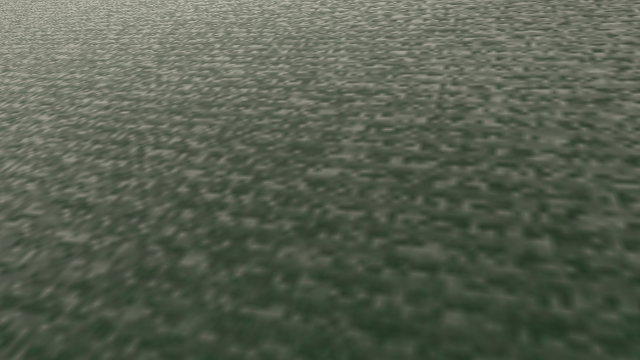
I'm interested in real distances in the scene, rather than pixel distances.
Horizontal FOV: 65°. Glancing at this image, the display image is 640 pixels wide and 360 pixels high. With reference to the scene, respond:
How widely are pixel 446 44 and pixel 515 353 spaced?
808mm

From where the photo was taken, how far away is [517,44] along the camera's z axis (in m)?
1.040

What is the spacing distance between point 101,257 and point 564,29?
1011 mm

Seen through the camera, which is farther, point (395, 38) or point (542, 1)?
point (542, 1)

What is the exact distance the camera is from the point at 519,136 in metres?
0.734

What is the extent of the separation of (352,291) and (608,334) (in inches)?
9.28

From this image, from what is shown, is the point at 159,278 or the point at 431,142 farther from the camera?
the point at 431,142

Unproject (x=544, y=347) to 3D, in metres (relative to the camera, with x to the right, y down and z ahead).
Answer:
(0.196, 0.146, 0.436)

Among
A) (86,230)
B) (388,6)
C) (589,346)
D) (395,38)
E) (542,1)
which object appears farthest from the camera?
(388,6)

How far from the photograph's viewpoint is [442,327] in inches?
18.43

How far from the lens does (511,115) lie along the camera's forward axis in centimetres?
79.0

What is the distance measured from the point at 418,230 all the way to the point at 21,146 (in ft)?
2.574

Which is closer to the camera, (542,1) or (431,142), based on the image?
(431,142)

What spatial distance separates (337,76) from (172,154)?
0.382 meters

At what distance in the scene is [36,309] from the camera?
56.5 cm

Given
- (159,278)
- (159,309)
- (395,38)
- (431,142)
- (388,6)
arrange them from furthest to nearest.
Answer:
1. (388,6)
2. (395,38)
3. (431,142)
4. (159,278)
5. (159,309)

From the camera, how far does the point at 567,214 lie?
577 mm

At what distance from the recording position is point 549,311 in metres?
0.467

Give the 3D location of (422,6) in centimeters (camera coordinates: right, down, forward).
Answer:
(28.2, -47.7, 137.1)

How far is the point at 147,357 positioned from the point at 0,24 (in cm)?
200.1

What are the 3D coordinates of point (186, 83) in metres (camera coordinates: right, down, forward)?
(-0.299, -0.216, 1.116)

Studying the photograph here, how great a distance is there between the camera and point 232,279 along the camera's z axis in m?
0.562

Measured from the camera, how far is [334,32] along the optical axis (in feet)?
4.207
